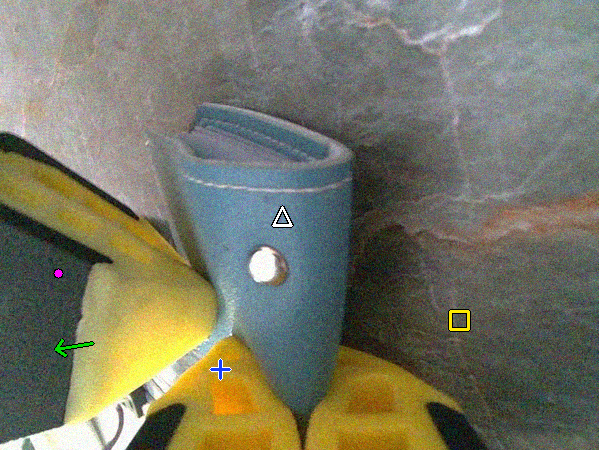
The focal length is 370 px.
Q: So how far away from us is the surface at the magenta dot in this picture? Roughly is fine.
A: About 65 mm
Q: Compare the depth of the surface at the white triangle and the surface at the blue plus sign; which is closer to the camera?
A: The surface at the white triangle
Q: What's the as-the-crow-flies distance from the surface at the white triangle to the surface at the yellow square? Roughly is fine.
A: About 40 mm
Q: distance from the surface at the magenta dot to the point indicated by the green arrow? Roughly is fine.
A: About 15 mm
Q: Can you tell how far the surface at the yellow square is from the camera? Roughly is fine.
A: About 68 mm
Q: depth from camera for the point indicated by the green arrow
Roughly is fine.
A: About 68 mm
